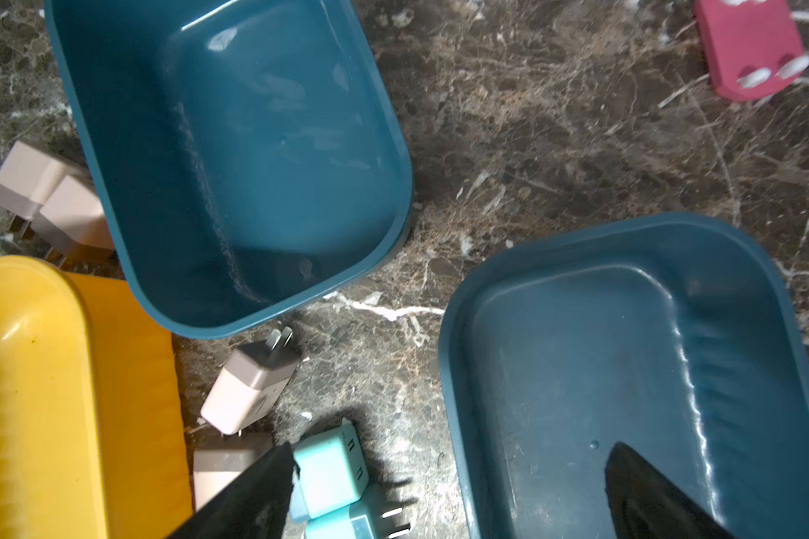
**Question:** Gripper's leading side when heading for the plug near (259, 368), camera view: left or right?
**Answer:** left

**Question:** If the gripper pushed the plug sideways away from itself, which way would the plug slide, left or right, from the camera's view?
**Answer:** left

